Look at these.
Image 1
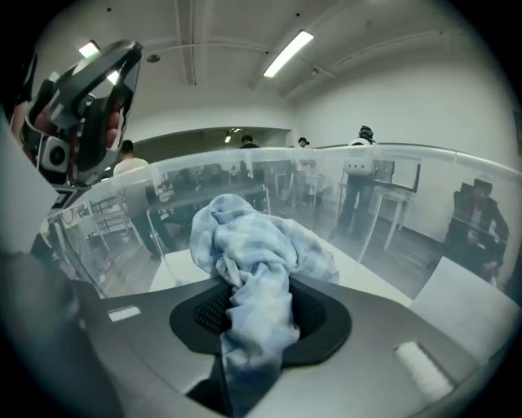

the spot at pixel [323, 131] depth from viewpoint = 2.5m
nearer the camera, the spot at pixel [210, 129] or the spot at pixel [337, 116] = The spot at pixel [337, 116]
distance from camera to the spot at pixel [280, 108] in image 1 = 3.0m
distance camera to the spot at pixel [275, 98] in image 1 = 2.8m
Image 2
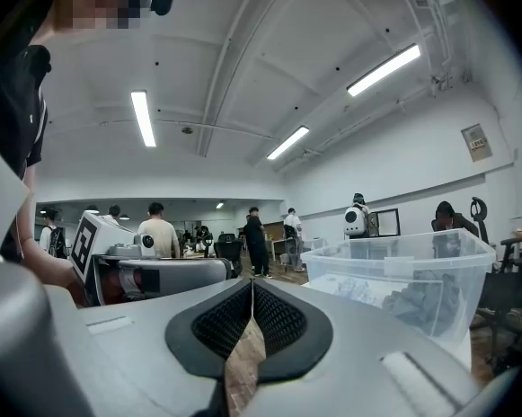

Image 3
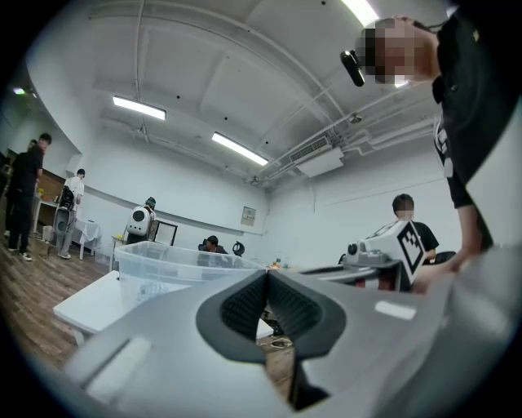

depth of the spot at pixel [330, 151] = 1.9m
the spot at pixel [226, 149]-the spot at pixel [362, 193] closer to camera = The spot at pixel [362, 193]
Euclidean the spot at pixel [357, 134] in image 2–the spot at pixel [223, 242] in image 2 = 3.7m
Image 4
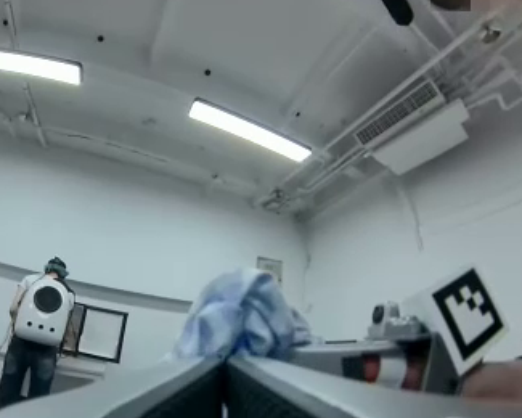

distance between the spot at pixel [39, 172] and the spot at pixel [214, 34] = 2.5m
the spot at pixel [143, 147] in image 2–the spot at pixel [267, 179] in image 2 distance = 3.9m
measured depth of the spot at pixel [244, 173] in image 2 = 4.1m
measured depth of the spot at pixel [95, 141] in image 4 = 2.5m
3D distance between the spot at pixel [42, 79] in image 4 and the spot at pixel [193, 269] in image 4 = 2.8m
